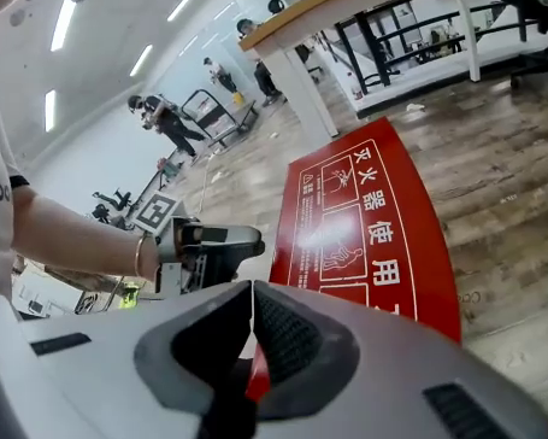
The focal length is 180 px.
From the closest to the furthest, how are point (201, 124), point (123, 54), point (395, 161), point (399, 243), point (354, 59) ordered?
point (399, 243) < point (395, 161) < point (354, 59) < point (201, 124) < point (123, 54)

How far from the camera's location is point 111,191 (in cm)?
367.7

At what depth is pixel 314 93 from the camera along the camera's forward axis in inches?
37.14

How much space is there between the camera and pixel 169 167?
331.6 centimetres

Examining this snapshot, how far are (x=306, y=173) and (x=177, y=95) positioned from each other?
6164 mm

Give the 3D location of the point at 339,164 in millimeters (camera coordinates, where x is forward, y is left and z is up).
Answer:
(256, -97, 78)

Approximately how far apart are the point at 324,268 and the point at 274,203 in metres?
0.977

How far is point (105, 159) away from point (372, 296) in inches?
227.62

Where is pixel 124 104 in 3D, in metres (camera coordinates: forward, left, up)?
(3.547, 4.219, 3.171)

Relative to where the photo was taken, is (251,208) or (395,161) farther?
(251,208)

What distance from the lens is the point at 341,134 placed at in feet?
3.739

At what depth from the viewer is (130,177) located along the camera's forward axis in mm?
4025

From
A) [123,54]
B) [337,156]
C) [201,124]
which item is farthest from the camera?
[123,54]

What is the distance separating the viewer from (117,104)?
3.403 meters

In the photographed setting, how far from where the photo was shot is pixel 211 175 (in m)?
2.115

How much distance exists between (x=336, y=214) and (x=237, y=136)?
253.9 cm

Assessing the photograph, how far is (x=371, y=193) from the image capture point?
0.658ft

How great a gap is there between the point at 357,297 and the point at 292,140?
1.506 metres

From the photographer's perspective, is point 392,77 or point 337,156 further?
point 392,77

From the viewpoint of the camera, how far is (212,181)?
6.466 feet

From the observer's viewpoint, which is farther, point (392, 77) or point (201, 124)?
point (201, 124)

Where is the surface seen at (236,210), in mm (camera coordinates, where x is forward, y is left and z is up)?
(1350, 279, 65)

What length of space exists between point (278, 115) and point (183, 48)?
444.7 centimetres
